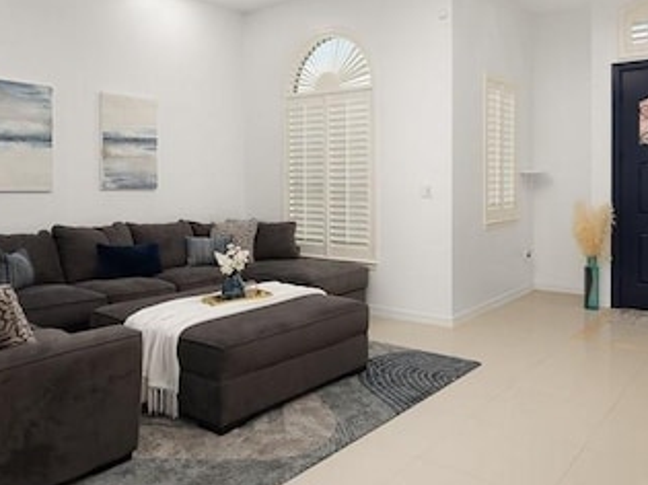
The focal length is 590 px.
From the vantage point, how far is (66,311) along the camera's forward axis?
4.28 metres

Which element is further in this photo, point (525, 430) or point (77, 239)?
point (77, 239)

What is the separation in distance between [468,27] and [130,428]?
439 cm

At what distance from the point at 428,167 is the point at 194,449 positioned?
3.28m

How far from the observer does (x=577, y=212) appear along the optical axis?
6.14m

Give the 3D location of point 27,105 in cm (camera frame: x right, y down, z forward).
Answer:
(-249, -117, 495)

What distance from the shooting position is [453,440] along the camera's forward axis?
3.05m

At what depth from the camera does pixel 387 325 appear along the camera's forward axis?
17.7 ft

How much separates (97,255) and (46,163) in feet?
3.03

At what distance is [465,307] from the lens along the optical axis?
5.53m

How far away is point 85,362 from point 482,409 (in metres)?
2.15

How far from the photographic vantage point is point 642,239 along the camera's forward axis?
5839mm

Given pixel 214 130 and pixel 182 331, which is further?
pixel 214 130

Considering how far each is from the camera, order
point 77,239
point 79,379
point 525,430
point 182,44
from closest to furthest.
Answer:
point 79,379 → point 525,430 → point 77,239 → point 182,44

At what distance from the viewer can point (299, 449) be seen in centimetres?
298

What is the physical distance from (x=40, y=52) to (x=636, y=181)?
575 centimetres

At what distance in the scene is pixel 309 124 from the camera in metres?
6.14

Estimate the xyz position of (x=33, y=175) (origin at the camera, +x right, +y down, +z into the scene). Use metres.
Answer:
(-2.46, -0.58, 5.03)

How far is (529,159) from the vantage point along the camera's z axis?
6810mm

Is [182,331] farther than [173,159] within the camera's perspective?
No

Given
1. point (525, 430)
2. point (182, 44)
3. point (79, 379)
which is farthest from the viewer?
point (182, 44)

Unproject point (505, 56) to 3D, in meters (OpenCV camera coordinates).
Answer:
(1.92, -1.98, 6.04)

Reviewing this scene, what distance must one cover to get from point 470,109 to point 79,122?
359 centimetres
